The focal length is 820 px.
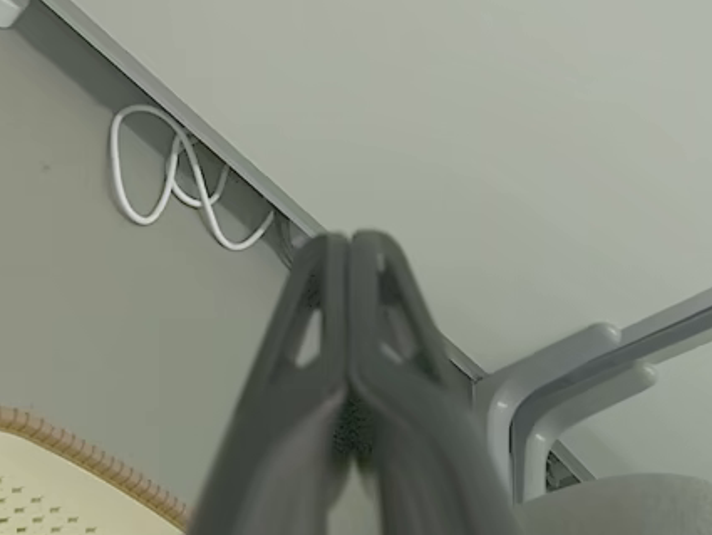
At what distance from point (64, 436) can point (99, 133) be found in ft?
1.411

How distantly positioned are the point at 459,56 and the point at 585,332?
1.237 ft

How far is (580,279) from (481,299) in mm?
110

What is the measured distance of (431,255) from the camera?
878 mm

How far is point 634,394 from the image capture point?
98.3cm

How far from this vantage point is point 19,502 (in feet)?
1.536

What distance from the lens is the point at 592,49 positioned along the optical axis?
699 millimetres

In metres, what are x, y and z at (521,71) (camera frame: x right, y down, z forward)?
(0.151, -0.177, 0.721)

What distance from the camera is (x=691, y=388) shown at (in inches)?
38.12

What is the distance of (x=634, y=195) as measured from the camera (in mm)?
795

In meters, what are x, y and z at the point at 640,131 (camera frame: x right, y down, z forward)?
(0.267, -0.127, 0.747)

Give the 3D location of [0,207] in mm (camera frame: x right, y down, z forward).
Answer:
(-288, -50, 670)

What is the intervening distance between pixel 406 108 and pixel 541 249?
21.9 centimetres

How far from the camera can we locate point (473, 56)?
2.347 feet

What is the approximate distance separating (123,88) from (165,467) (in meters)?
0.397

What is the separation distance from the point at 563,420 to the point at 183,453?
518mm

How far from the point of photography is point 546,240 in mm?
846

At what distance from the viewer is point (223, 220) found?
87.0 cm
